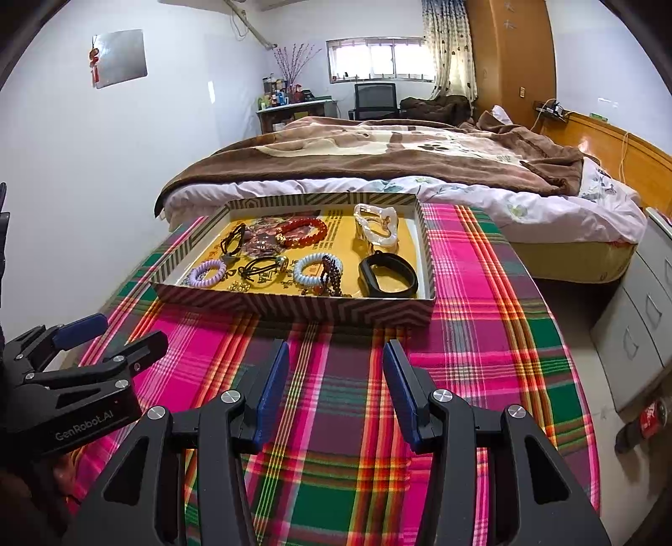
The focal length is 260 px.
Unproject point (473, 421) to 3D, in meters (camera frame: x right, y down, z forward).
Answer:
(0.043, 0.043, 0.062)

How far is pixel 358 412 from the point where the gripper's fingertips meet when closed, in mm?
74

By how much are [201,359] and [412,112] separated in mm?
2539

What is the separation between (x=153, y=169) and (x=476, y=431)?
178.7cm

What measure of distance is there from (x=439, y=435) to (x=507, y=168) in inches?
42.32

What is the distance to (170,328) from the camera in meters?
0.25

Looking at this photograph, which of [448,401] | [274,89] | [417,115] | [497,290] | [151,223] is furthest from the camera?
[274,89]

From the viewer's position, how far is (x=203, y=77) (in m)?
1.35

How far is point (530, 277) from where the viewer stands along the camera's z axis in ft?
0.83

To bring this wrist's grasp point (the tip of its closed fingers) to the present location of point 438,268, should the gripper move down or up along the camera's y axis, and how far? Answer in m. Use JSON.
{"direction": "up", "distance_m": 0.053}

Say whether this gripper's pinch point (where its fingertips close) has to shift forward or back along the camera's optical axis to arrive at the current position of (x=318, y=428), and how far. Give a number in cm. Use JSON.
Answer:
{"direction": "forward", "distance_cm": 3.4}

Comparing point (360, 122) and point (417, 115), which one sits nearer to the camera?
point (360, 122)

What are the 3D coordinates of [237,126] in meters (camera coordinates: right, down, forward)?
(-0.877, -1.416, 1.926)

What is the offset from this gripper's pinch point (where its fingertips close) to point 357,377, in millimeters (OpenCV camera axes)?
(18, 39, 64)

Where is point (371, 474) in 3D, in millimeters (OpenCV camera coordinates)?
(25, 126, 133)

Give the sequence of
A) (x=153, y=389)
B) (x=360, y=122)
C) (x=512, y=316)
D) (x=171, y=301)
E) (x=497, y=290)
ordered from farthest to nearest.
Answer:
1. (x=360, y=122)
2. (x=171, y=301)
3. (x=497, y=290)
4. (x=512, y=316)
5. (x=153, y=389)

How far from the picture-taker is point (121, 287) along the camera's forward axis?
1.08 metres

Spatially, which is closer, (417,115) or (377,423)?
(377,423)

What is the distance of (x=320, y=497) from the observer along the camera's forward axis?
0.12 metres

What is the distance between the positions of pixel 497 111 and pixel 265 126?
2.23 m

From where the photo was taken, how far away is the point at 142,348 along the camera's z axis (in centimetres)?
12.2

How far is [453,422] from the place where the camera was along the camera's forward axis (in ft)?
0.21

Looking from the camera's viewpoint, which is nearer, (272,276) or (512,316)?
(512,316)

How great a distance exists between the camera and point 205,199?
0.72m

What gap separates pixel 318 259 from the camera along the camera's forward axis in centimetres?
30.3

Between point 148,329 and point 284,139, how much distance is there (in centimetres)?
107.9

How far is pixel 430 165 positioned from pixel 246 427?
88.1 centimetres
